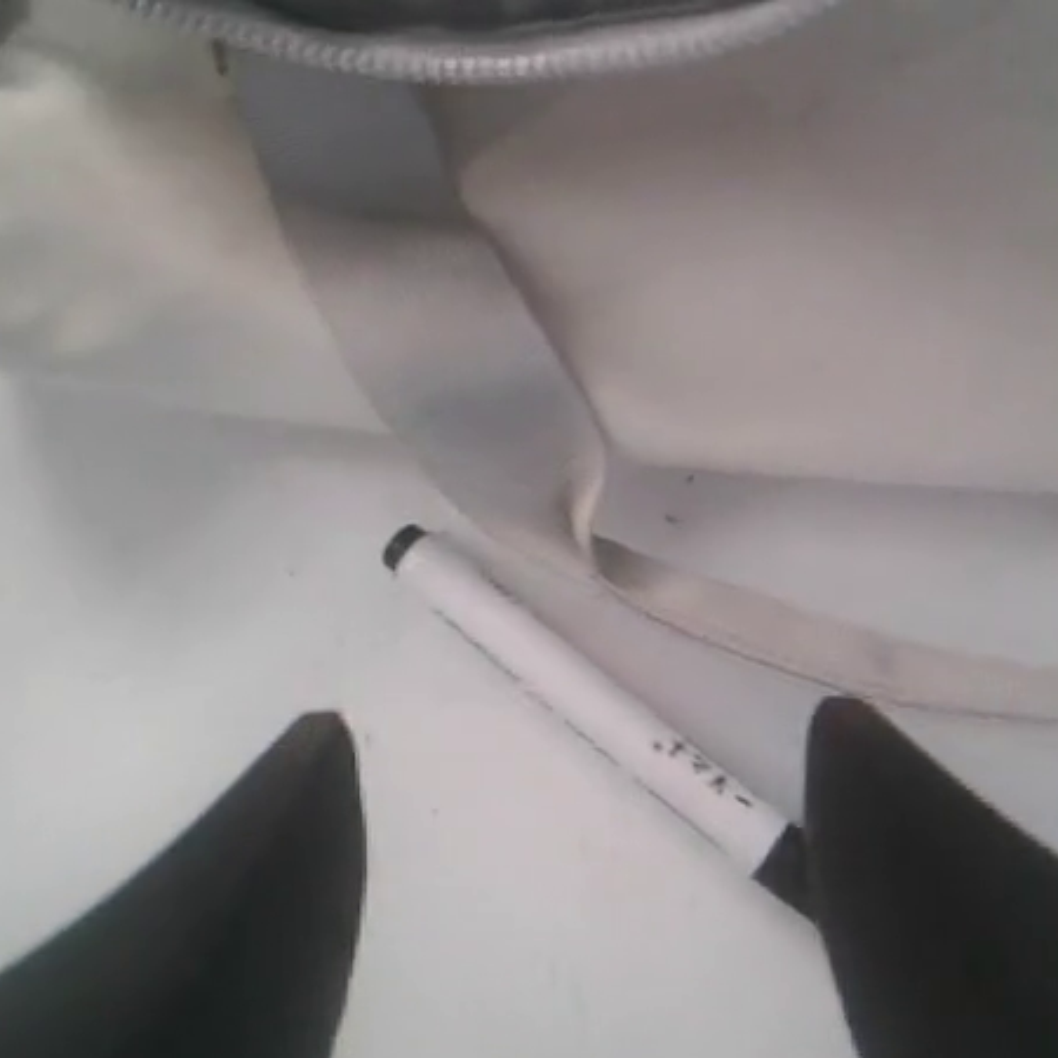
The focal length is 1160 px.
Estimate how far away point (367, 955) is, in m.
0.254
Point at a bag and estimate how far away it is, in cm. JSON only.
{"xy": [962, 245], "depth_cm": 22.3}
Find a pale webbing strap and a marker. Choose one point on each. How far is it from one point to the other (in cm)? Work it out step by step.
Pale webbing strap: at (445, 346), depth ≈ 23.7 cm
Marker: at (697, 788), depth ≈ 24.2 cm
Difference in the image plane ≈ 10.5 cm
Depth difference = 24.2 − 23.7 = 0.5 cm
Distance = √(difference in the image plane² + depth difference²) = √(10.5² + 0.5²) = 10.5 cm
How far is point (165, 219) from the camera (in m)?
0.242
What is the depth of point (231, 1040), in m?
0.080
